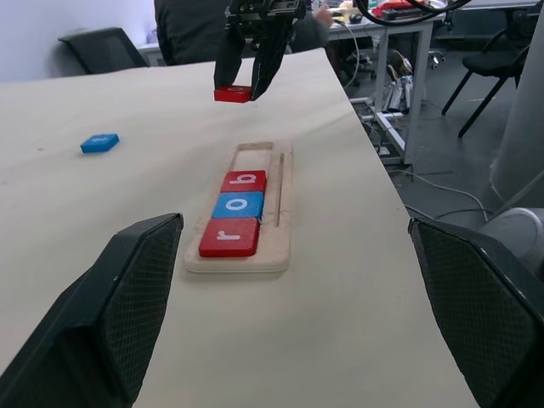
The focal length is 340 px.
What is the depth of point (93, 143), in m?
0.369
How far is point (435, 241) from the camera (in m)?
0.087
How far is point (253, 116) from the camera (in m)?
0.404
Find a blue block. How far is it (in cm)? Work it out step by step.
Pixel: (233, 204)
Opposite edges: (216, 205), (263, 205)
Size in the image = 263 − 216 = 47 px
Physical size ≈ 3.1 cm
Depth = focal length × physical size ÷ size in the image = 340 × 3.1 ÷ 47 = 22.4 cm
